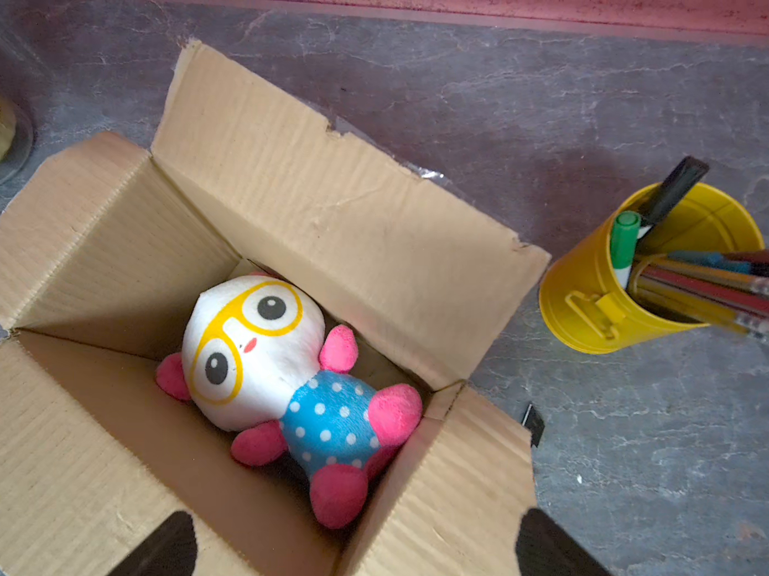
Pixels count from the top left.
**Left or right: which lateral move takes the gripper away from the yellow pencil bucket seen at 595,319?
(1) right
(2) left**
2

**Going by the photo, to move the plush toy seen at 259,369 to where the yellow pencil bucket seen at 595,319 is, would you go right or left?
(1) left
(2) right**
2

